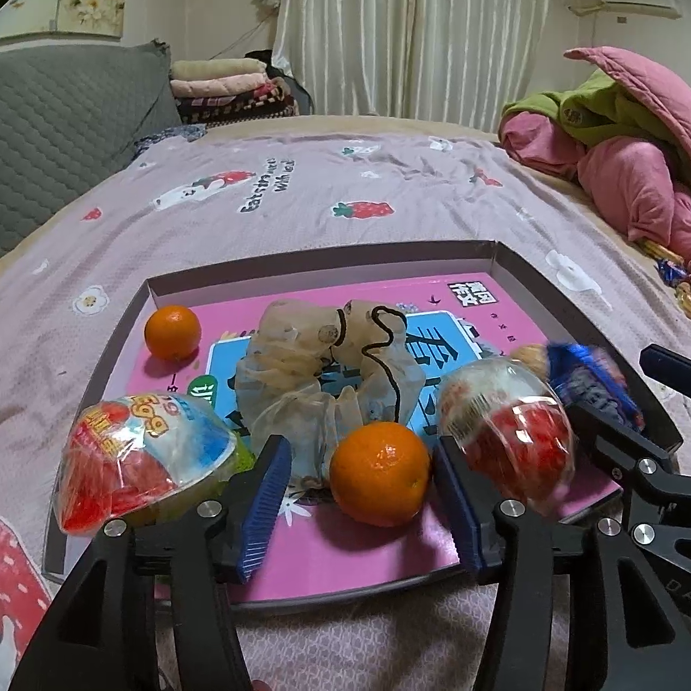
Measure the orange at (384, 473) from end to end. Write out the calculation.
Actual size: about 3.5 cm
Endpoints: (330, 463), (428, 482)
Apparent size = sqrt((428 - 330)^2 + (482 - 463)^2) = 100 px
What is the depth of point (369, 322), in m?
0.15
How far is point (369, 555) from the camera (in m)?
0.12
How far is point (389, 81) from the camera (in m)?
1.91
